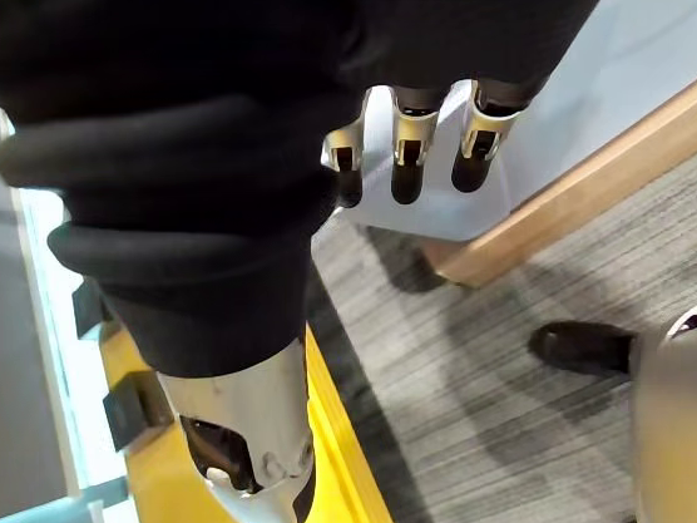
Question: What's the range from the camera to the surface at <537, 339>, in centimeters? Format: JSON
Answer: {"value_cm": 55.7}

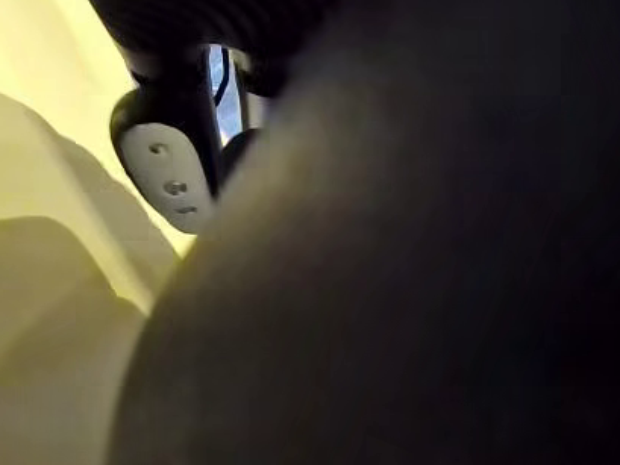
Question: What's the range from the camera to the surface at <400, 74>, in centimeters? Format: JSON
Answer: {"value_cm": 7.4}

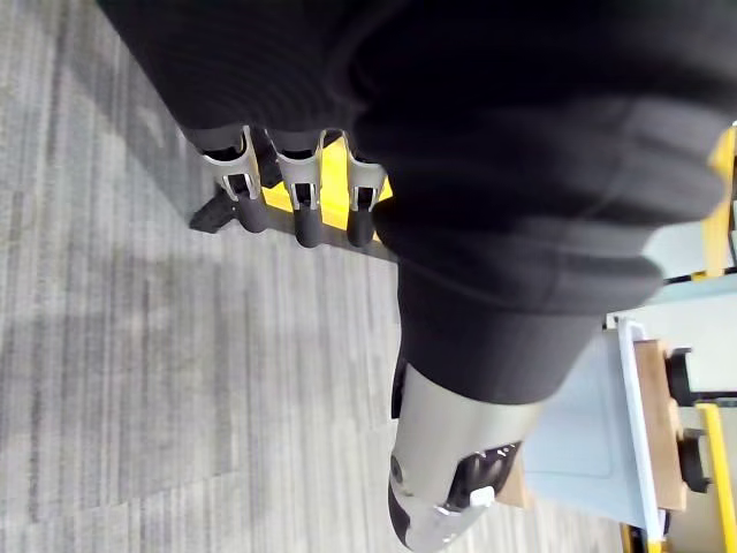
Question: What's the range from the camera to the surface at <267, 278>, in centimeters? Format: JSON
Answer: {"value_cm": 74.2}

